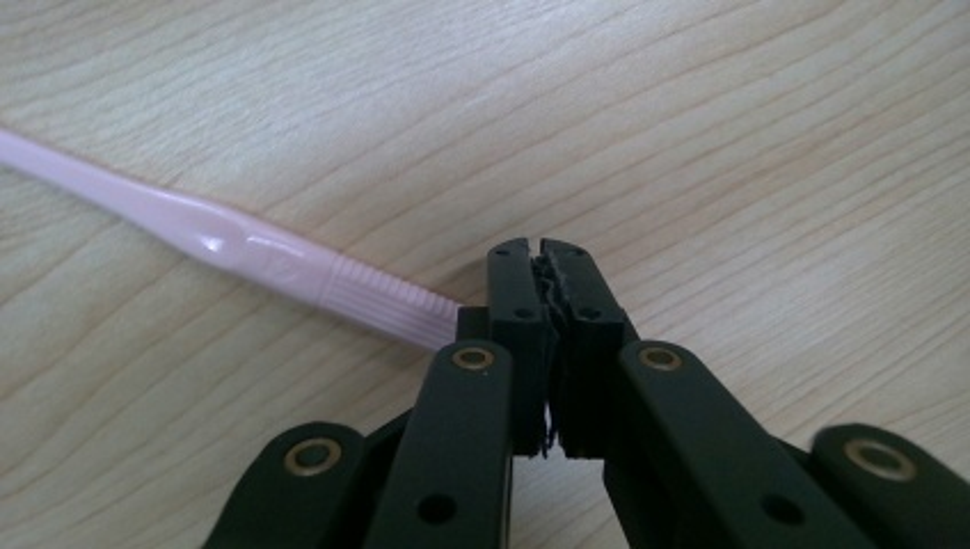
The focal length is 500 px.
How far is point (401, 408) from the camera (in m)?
0.12
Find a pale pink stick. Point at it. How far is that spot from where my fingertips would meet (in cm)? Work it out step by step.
Where the fingertips would meet: pixel (527, 307), depth: about 11.4 cm
Pale pink stick: pixel (220, 234), depth: about 10.1 cm
Ahead = object depth - fingertip depth = 10.1 - 11.4 = -1.3 cm
Right of the fingertips: about -6.4 cm
Down from the fingertips: about -1.6 cm
Total distance = sqrt(ahead^2 + right^2 + down^2) = sqrt((-1.3)^2 + (-6.4)^2 + (-1.6)^2) = 6.7 cm
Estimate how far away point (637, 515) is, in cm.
7.1
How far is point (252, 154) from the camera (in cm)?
10.1
